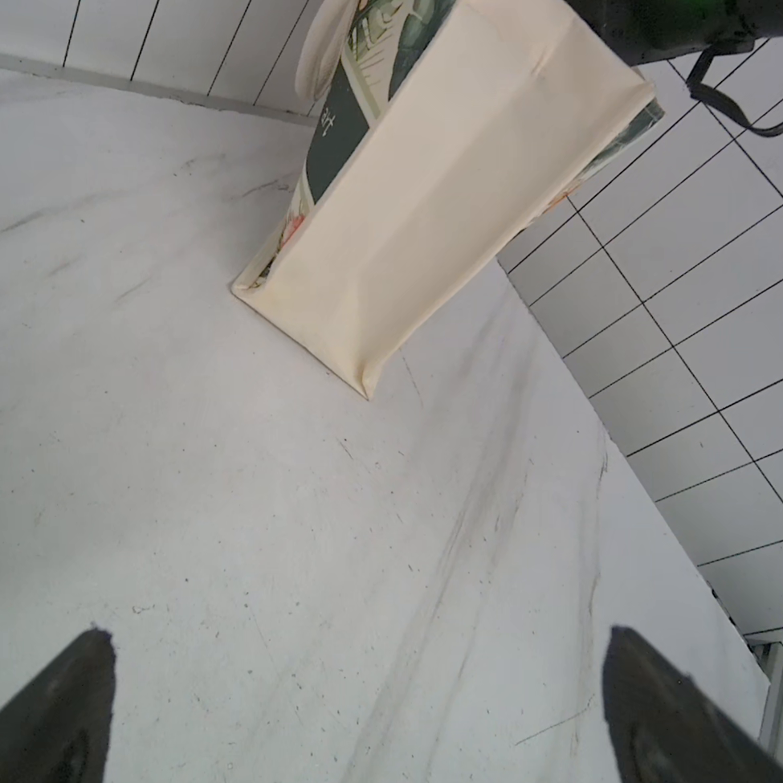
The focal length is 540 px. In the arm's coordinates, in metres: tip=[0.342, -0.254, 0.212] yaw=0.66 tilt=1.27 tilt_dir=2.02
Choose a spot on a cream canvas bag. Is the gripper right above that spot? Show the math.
Cream canvas bag: pixel (448, 177)
Going straight down, the gripper lands at: (67, 773)
Error right in the picture ≈ 0.099 m
Error up in the picture ≈ 0.269 m
Picture right, in the arm's axes = (cos(yaw), sin(yaw)) = (cos(0.66), sin(0.66)) = (0.790, 0.613)
Picture up, in the arm's axes = (-sin(yaw), cos(yaw)) = (-0.613, 0.790)
Move = error right · picture right + error up · picture up = 0.099 · (0.790, 0.613) + 0.269 · (-0.613, 0.790) = (-0.087, 0.273) m
Goal = tip + move = (0.342, -0.254) + (-0.087, 0.273) = (0.255, 0.019) m
Length of the move = √((-0.087)² + 0.273²) = 0.287 m
Lined up (within 0.02 m)? 0.287 ≥ 0.02, so no
